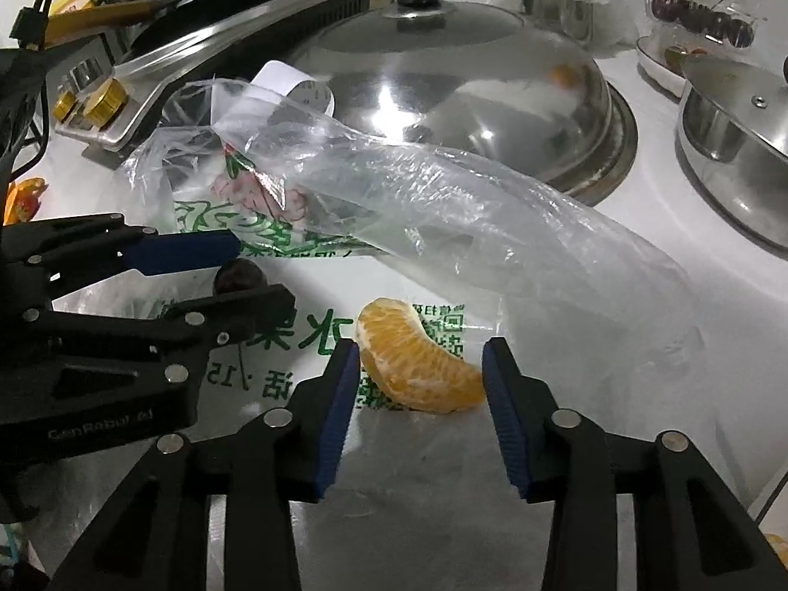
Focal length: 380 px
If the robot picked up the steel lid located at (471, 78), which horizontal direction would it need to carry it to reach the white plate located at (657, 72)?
right
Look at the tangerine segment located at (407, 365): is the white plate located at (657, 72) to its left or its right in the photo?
right
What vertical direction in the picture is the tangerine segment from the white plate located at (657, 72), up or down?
down
